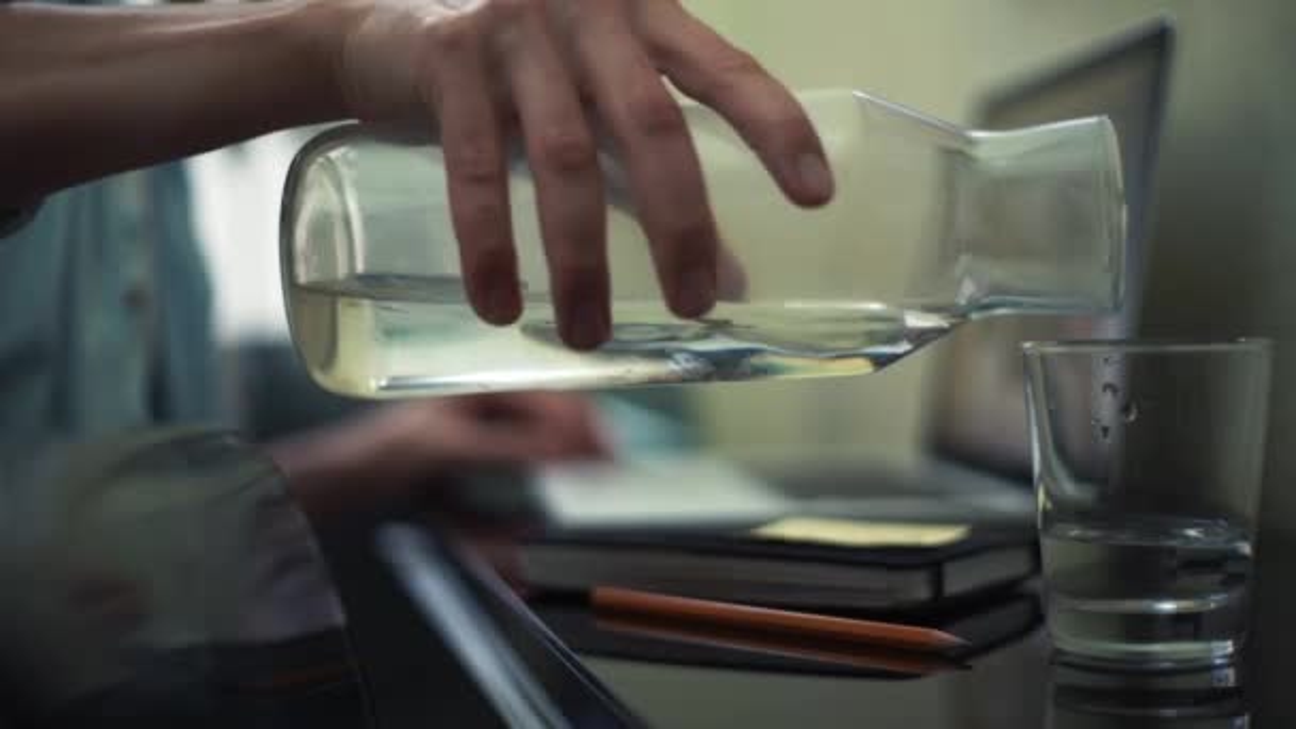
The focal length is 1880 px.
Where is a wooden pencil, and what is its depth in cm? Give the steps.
Pixel: (774, 621)
Endpoints: (591, 595), (966, 642)
Apparent size = √((966 − 591)² + (642 − 595)²) = 378 px
Actual size ≈ 12.1 cm
Distance from the camera = focal length × actual size / apparent size = 1880 × 12.1 / 378 = 60.2 cm
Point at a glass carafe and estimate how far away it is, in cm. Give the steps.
Pixel: (774, 256)
Endpoints: (288, 295), (1120, 218)
Apparent size = √((1120 − 288)² + (295 − 218)²) = 836 px
Actual size ≈ 28.1 cm
Distance from the camera = focal length × actual size / apparent size = 1880 × 28.1 / 836 = 63.2 cm
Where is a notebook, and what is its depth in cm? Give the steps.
Pixel: (787, 559)
Endpoints: (519, 555), (1034, 563)
Apparent size = √((1034 − 519)² + (563 − 555)²) = 515 px
Actual size ≈ 17.7 cm
Distance from the camera = focal length × actual size / apparent size = 1880 × 17.7 / 515 = 64.6 cm
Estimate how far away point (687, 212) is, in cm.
53.7
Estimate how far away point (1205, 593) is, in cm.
54.8
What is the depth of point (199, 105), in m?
0.628
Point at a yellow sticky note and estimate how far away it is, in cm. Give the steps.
Pixel: (862, 533)
Endpoints: (753, 529), (966, 536)
Apparent size = √((966 − 753)² + (536 − 529)²) = 213 px
Actual size ≈ 7.8 cm
Distance from the camera = focal length × actual size / apparent size = 1880 × 7.8 / 213 = 68.8 cm
